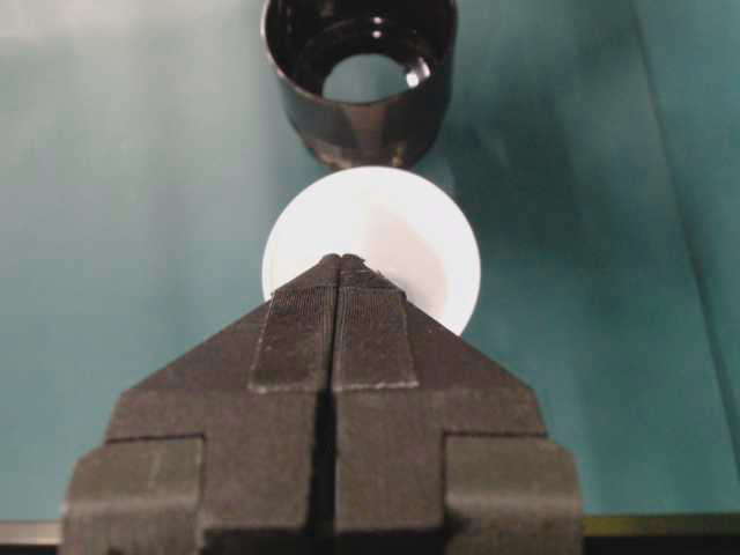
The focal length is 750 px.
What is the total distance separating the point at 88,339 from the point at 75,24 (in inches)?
6.49

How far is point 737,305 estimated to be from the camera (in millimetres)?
337

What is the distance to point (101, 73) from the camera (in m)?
0.381

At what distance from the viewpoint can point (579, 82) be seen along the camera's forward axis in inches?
14.29

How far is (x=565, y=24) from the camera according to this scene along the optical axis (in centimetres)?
36.9

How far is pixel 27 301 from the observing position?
36.0 cm

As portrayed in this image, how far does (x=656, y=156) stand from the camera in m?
0.353

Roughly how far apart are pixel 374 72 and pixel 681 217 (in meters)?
0.162

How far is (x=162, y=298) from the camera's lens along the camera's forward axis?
1.167ft

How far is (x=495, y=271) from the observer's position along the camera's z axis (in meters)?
0.348

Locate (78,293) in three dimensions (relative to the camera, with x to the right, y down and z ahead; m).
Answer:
(-0.137, 0.002, 0.359)

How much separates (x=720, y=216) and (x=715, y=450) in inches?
4.17

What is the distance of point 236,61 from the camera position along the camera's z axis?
1.238 ft

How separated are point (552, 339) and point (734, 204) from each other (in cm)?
10.6

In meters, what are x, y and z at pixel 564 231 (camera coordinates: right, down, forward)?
(0.093, -0.026, 0.349)

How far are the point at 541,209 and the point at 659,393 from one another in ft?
0.321

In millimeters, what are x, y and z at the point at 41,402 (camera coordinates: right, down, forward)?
(-151, 53, 350)

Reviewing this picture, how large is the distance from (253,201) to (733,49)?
24.2cm
